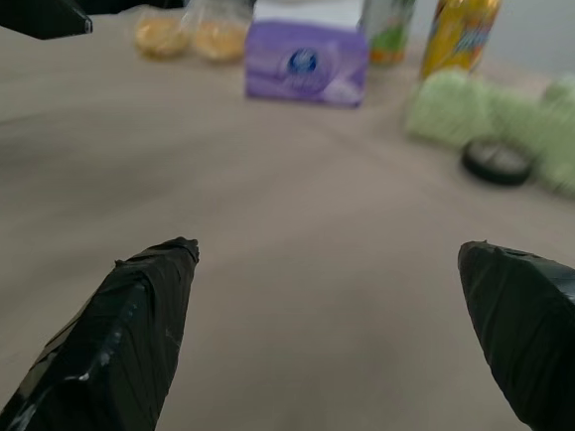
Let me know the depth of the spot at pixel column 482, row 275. 9.0 cm
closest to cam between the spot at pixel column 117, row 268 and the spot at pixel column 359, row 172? the spot at pixel column 117, row 268
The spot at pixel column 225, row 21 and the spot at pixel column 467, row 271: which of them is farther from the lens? the spot at pixel column 225, row 21
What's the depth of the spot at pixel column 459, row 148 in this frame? 32.8 cm
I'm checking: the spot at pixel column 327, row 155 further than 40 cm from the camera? no
